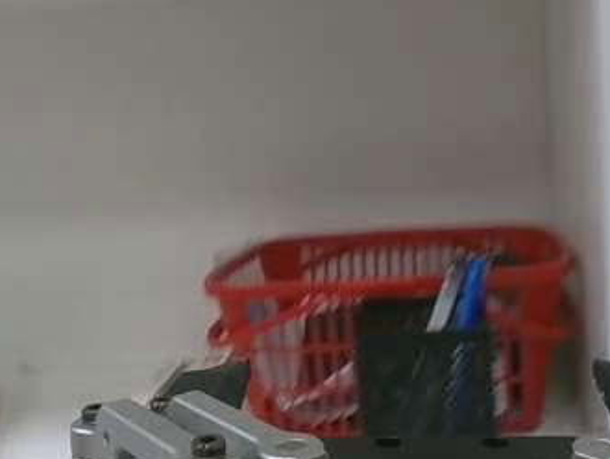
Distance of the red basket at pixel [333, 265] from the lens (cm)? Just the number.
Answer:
63.3
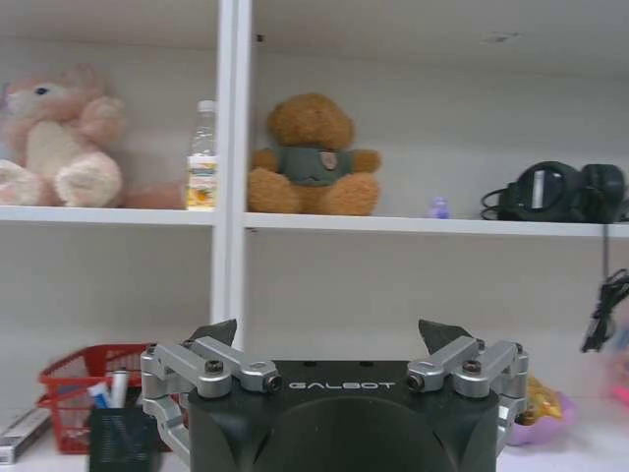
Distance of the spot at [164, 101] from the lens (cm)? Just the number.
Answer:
71.3
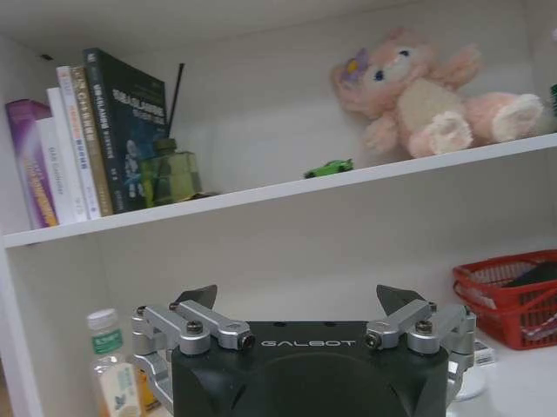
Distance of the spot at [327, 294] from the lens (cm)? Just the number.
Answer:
72.6
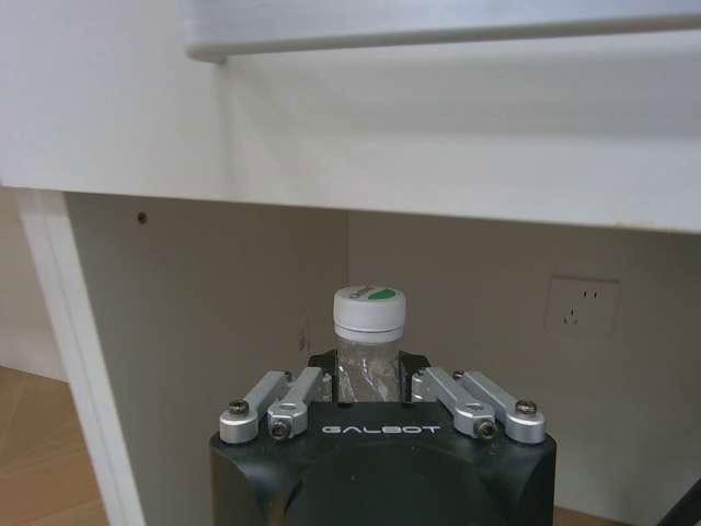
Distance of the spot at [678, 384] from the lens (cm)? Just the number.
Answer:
53.1
